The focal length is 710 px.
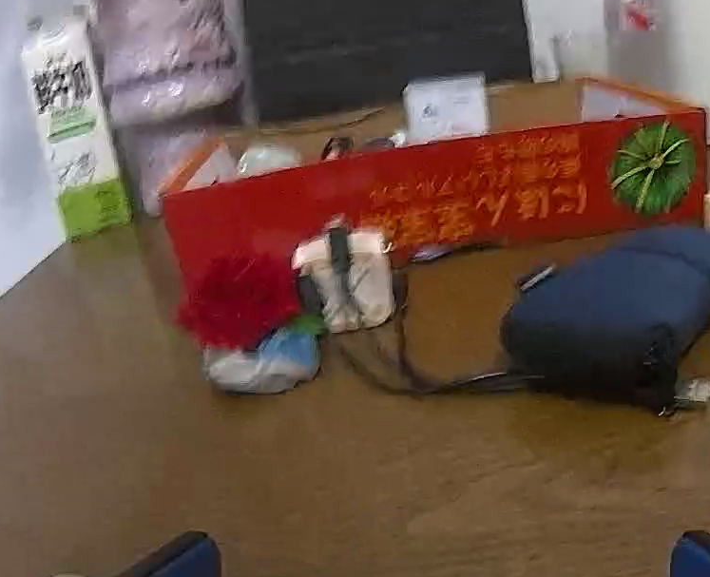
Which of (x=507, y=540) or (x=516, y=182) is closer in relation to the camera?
(x=507, y=540)

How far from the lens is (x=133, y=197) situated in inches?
28.71

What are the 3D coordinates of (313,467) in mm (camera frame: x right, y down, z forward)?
(-16, 63, 248)

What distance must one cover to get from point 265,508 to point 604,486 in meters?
0.112

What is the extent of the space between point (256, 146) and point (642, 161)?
0.338 meters

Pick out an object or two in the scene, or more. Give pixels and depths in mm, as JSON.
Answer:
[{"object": "navy pouch", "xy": [630, 317], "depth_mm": 233}, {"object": "cream charger block", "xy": [345, 280], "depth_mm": 332}, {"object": "long red cardboard box", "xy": [435, 198], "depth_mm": 398}, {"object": "milk carton", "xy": [71, 136], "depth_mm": 667}, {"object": "red fabric flower", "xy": [238, 302], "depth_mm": 315}]

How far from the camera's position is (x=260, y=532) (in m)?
0.220

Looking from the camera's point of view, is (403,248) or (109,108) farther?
(109,108)

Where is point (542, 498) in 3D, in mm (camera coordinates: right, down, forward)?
(57, 64, 207)

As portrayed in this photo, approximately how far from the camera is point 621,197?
0.402 metres

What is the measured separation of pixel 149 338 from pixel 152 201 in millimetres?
327

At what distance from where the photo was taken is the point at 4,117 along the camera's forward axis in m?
0.763

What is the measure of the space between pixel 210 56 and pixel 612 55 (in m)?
0.407

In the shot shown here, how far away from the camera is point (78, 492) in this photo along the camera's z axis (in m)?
0.262

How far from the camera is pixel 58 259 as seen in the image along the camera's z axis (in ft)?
2.074

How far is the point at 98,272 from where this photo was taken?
553 mm

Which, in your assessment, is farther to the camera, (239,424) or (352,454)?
(239,424)

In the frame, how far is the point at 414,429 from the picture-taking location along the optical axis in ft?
0.843
